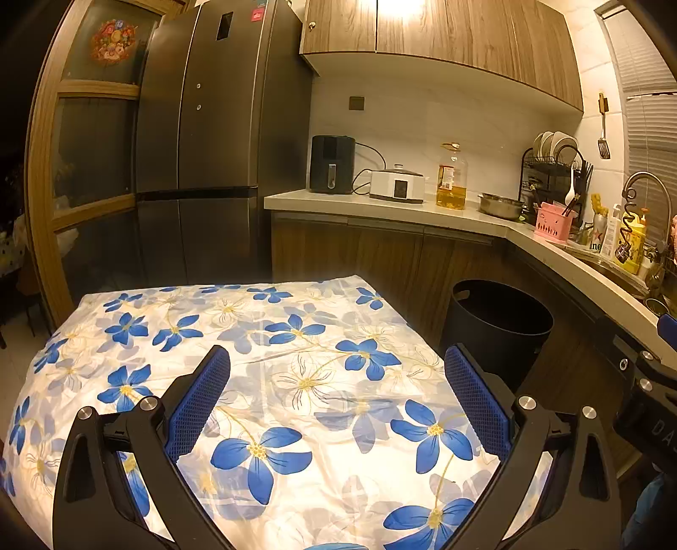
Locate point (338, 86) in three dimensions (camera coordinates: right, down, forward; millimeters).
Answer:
(9, -1122, 1243)

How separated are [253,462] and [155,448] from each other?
223 mm

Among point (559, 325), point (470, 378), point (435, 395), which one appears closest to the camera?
point (470, 378)

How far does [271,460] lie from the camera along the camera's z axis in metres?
0.215

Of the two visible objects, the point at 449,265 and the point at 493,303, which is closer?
the point at 493,303

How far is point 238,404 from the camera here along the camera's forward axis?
10.76 inches

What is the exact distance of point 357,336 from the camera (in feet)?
1.452

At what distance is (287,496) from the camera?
18.1 cm

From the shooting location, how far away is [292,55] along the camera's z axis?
897mm

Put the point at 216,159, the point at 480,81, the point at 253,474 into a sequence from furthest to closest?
the point at 480,81, the point at 216,159, the point at 253,474

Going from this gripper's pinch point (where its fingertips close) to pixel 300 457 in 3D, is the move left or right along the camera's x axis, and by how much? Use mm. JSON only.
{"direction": "left", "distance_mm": 38}

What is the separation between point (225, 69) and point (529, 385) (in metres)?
1.497

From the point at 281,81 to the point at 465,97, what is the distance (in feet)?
3.404

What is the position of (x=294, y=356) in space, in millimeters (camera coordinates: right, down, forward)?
(-62, 116, 368)

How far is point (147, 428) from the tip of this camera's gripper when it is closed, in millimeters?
97

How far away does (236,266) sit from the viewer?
1002mm

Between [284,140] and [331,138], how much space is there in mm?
237

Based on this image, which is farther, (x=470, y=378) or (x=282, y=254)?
(x=282, y=254)

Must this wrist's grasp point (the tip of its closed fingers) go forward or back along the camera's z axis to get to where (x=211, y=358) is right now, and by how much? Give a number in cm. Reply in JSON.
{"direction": "back", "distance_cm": 4.3}

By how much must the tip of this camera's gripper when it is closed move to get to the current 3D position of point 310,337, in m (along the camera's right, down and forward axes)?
(-0.043, 0.064, 0.286)

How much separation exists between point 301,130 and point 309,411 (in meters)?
1.359

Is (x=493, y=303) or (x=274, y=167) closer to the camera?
(x=493, y=303)

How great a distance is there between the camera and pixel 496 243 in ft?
2.950

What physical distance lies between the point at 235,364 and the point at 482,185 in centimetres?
153.9

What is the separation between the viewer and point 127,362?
0.942 ft

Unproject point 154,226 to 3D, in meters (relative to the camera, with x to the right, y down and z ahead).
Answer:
(-0.873, -0.240, 1.015)

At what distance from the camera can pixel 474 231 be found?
0.889 metres
